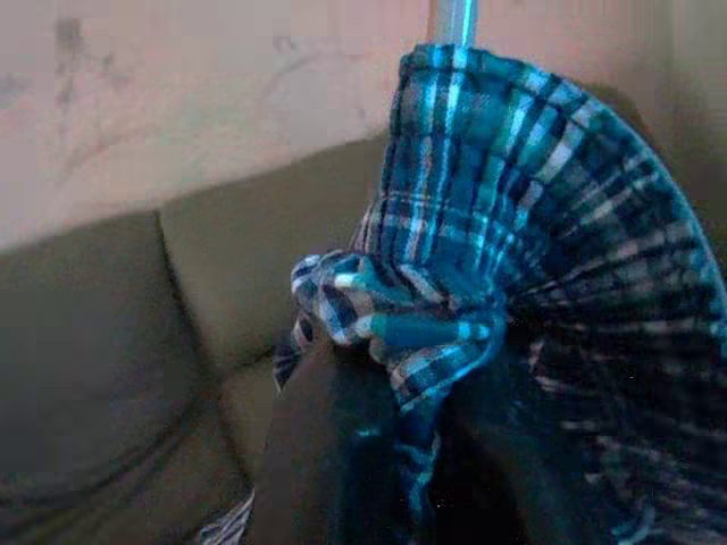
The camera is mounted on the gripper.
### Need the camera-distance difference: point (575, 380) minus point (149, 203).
Approx. -74.4 cm.

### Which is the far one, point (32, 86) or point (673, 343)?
Point (32, 86).

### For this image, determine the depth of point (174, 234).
Approx. 84.8 cm.

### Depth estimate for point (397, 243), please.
Approx. 8.2 cm.

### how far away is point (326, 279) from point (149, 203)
Approx. 88.2 cm.

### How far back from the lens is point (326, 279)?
Approx. 7.3 cm.

